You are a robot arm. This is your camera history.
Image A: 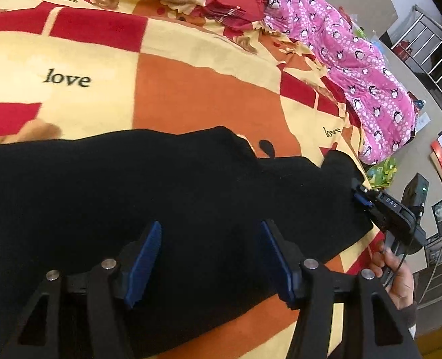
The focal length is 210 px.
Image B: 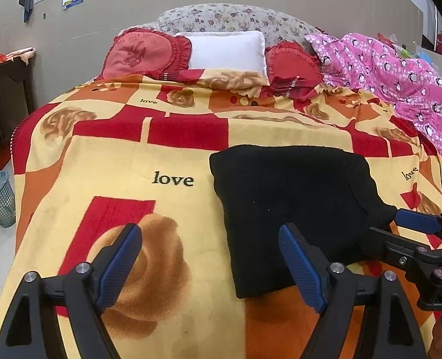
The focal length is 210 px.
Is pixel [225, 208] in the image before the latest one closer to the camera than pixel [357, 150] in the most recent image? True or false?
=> True.
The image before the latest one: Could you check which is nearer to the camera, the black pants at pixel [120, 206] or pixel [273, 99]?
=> black pants at pixel [120, 206]
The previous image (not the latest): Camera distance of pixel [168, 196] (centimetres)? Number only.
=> 13.2
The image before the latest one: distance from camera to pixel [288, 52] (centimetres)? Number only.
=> 68.1
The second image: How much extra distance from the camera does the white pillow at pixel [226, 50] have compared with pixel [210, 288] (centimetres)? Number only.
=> 54.6
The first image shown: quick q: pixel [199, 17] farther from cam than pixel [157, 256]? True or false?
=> True.
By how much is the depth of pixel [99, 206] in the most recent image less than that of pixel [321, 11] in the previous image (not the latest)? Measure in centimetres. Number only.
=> 58.6
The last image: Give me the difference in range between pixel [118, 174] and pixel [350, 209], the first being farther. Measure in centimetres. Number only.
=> 7.2
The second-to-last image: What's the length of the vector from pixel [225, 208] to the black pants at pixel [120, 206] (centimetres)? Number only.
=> 7.4
